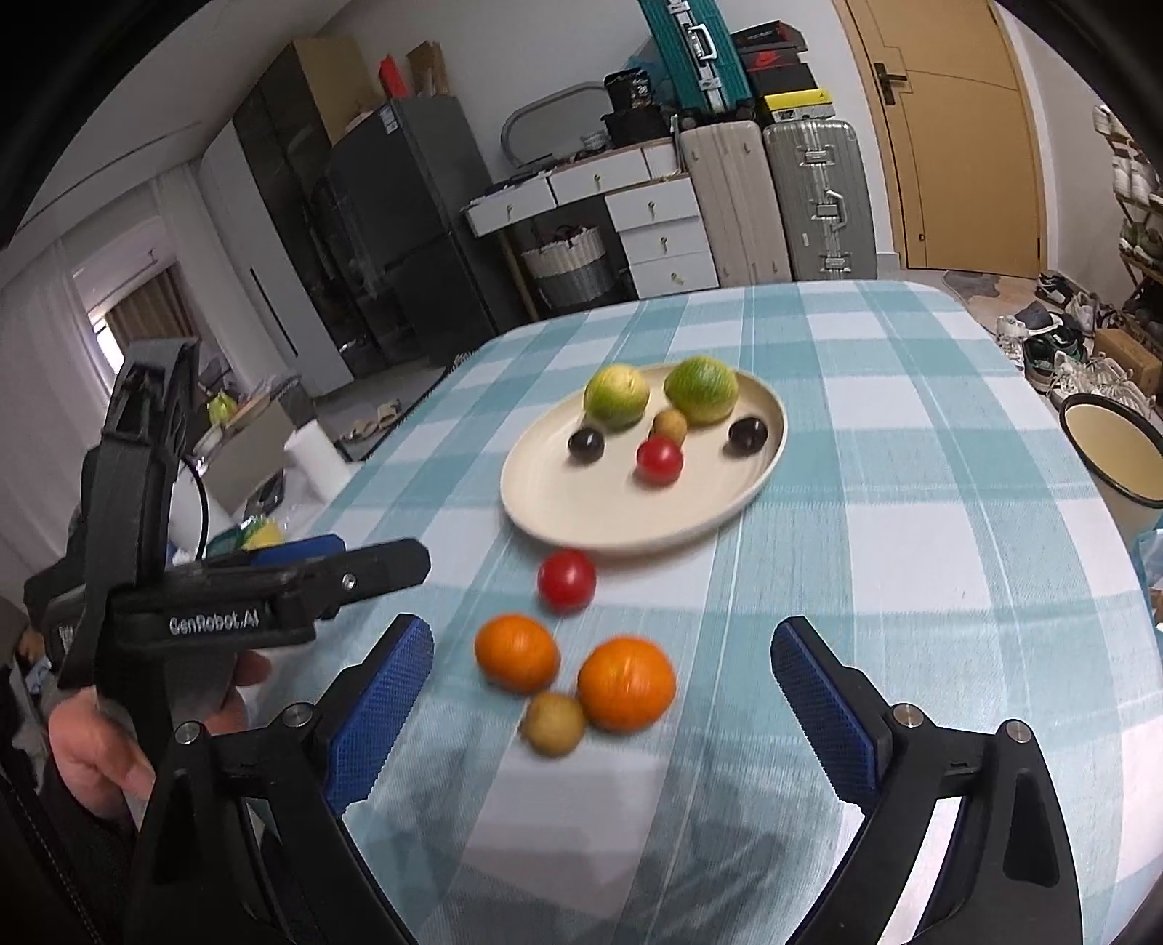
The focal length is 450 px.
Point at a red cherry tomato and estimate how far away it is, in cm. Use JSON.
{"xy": [567, 578], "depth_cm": 23.1}
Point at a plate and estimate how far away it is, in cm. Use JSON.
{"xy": [567, 503], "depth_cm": 30.8}
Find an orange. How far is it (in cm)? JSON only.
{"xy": [627, 687], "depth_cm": 17.2}
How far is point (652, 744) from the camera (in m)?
0.175
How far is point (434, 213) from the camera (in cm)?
189.3
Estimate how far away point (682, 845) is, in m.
0.137
